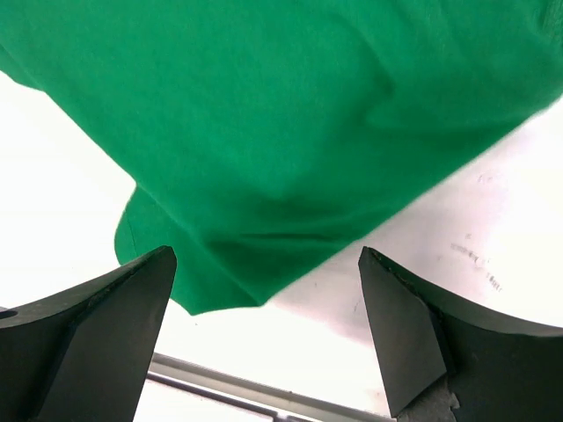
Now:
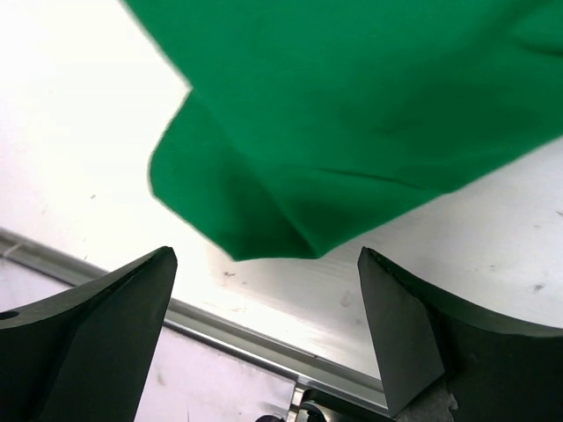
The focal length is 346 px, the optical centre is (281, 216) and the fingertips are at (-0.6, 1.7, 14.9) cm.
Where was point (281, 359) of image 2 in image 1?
[259, 397]
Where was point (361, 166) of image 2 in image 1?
[278, 229]
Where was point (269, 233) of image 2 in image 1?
[216, 289]
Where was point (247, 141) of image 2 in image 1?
[183, 220]
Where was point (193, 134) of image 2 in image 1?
[145, 214]
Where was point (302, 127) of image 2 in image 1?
[224, 205]
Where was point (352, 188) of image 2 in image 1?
[276, 247]
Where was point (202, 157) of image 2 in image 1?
[155, 232]
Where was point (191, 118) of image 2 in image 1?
[140, 202]
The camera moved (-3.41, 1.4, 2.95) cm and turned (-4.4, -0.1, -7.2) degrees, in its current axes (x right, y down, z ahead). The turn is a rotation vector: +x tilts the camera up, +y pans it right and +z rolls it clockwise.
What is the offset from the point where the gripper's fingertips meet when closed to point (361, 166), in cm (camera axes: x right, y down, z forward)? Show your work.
Match in image 1: (278, 229)
Lens distortion: small
With the camera's turn undone = (278, 229) rotated by (4.4, 0.1, 7.2) degrees = (279, 202)
Shift in x = 279 - 361 = -82 px
Pixels from centre = 279 - 281 = -2 px
Depth = (focal length * move right - pixels from centre * move ahead) / shift = (346 * (-3.41) - (-2) * 2.95) / (-82) = (-1179.86 - (-5.9)) / (-82) = -1173.96 / (-82) = 14.3 cm
Right of the camera = (x - centre x) * depth / focal length = (361 - 281) * 14.3 / 346 = 3.3 cm
Down from the camera = (y - centre y) * depth / focal length = (166 - 216) * 14.3 / 346 = -2.1 cm
From the fingertips = (right, down, depth) - fingertips = (3.3, -2.1, 14.3) - (-0.6, 1.7, 14.9) = (3.9, -3.8, -0.6) cm
Is that point where the fingertips would close? no
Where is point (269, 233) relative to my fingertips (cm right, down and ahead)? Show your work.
Match in image 1: (216, 289)
Lens distortion: small
With the camera's turn undone = (216, 289) rotated by (4.4, 0.1, 7.2) degrees = (211, 253)
Shift in x = 211 - 269 = -58 px
Pixels from centre = 211 - 281 = -70 px
Depth = (focal length * move right - pixels from centre * move ahead) / shift = (346 * (-3.41) - (-70) * 2.95) / (-58) = (-1179.86 - (-206.5)) / (-58) = -973.36 / (-58) = 16.8 cm
Right of the camera = (x - centre x) * depth / focal length = (269 - 281) * 16.8 / 346 = -0.6 cm
Down from the camera = (y - centre y) * depth / focal length = (233 - 216) * 16.8 / 346 = 0.8 cm
From the fingertips = (right, down, depth) - fingertips = (-0.6, 0.8, 16.8) - (-0.6, 1.7, 14.9) = (0.0, -0.9, 1.9) cm
Is that point where the fingertips would close? no
